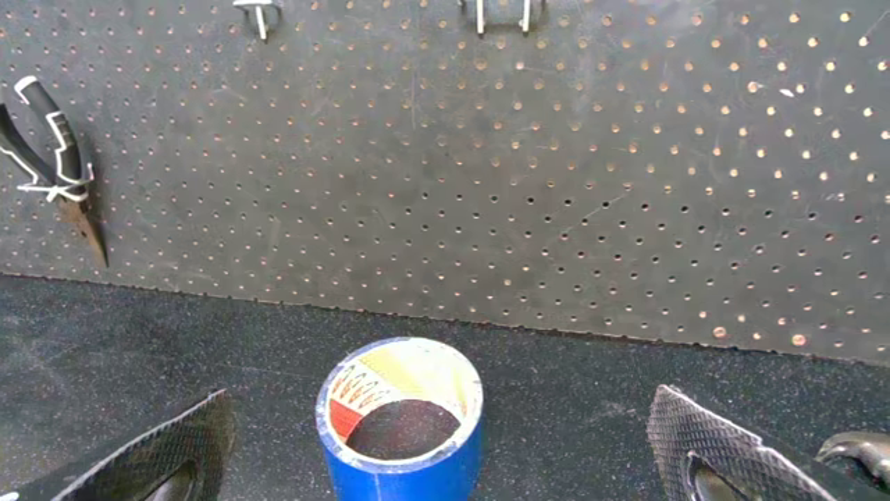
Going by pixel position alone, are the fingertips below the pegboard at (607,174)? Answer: yep
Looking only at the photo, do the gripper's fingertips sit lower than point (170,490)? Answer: nope
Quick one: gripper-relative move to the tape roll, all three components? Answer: left: 3.1 centimetres / down: 15.1 centimetres / forward: 14.7 centimetres
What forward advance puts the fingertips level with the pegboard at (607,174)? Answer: 22.6 centimetres
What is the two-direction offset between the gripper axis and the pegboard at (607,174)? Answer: right: 10.7 centimetres / down: 2.4 centimetres
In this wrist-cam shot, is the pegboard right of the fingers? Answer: yep
